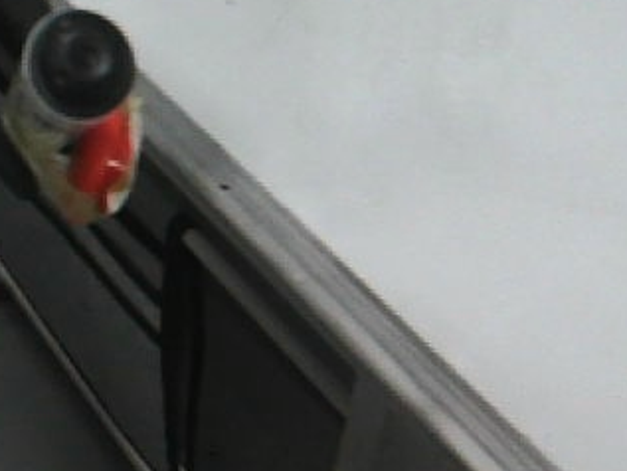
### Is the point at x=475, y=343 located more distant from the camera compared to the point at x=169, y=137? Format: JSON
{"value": false}

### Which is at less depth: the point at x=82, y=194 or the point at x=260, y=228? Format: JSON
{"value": "point at x=82, y=194"}

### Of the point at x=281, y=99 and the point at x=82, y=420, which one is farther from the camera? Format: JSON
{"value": "point at x=82, y=420"}

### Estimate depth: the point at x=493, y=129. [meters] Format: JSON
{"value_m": 0.324}

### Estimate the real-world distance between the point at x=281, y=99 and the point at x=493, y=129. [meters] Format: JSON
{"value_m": 0.084}

